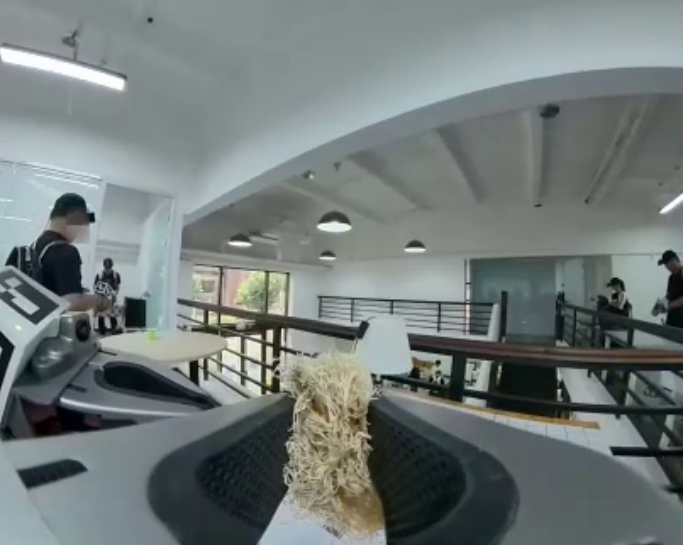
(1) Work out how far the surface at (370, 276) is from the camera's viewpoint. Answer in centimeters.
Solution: Roughly 684.1 cm from the viewpoint.
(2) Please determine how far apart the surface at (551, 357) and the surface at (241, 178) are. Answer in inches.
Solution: About 95.0 in.
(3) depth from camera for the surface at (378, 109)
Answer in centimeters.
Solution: 124.6 cm, roughly.
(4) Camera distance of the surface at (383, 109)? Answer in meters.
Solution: The camera is 1.228 m from the surface at (383, 109).
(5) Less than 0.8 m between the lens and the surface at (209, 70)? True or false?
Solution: False
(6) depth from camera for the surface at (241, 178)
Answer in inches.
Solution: I'd estimate 82.4 in.
